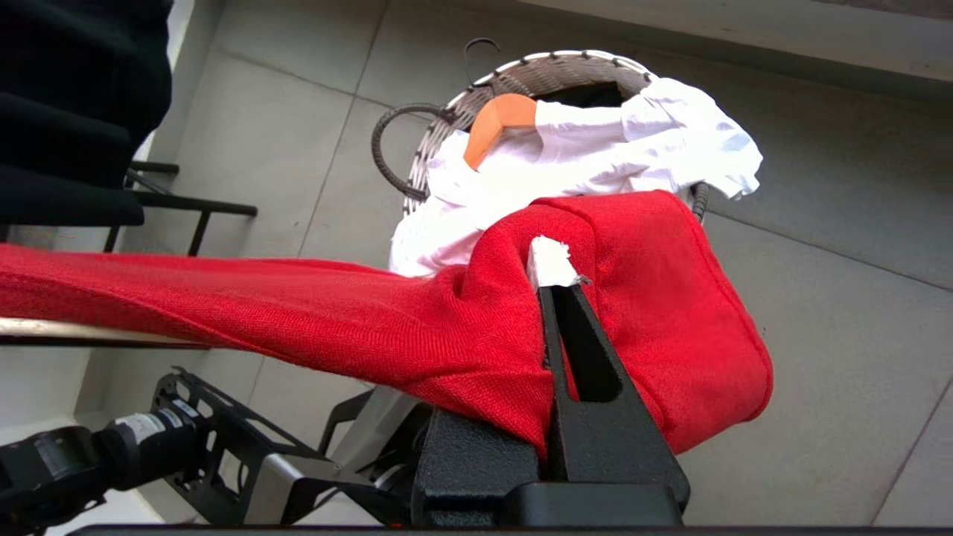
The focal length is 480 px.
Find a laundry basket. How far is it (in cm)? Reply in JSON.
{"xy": [544, 73], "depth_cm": 61.7}
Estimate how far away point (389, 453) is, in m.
0.784
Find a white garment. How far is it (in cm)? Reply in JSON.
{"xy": [660, 144], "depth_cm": 50.7}
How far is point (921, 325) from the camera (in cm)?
68.4
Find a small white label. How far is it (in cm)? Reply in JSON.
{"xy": [144, 423], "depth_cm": 59.5}
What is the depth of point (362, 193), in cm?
115.5
